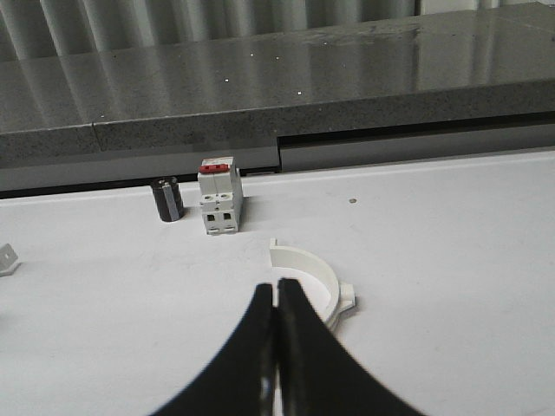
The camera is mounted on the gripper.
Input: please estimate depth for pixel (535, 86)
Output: about 507 millimeters
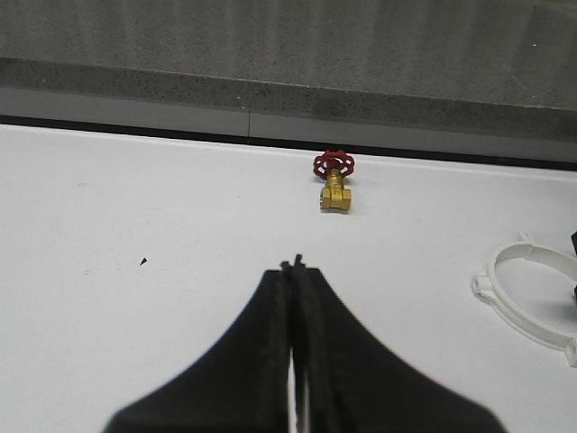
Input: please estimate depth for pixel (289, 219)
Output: about 506 millimeters
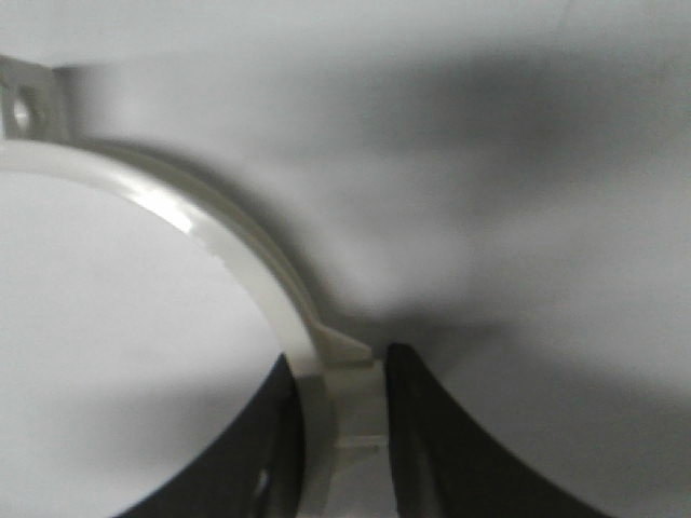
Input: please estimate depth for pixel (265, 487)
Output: about 69 millimeters
